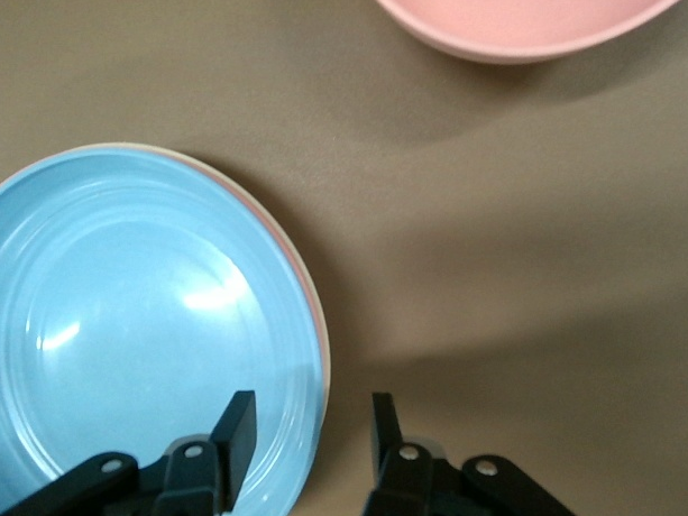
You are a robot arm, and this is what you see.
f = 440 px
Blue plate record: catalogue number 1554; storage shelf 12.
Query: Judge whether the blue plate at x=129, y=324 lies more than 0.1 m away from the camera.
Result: yep
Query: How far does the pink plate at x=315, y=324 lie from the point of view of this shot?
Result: approximately 0.183 m
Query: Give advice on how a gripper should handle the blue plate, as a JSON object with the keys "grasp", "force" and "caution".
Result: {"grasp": "pinch the rim", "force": "gentle but firm", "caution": "keep it level and avoid dragging the dishes underneath"}
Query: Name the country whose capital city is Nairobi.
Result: Kenya
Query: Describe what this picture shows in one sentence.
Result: A black two-fingered gripper is positioned over a brownish surface with a light blue plate stacked on other dishes at the left and part of a pink dish at the top.
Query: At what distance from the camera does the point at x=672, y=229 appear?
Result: approximately 0.184 m
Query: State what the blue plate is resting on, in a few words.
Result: Other plates, in a stack
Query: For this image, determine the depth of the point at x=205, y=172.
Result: approximately 0.187 m
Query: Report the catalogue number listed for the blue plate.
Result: 1554
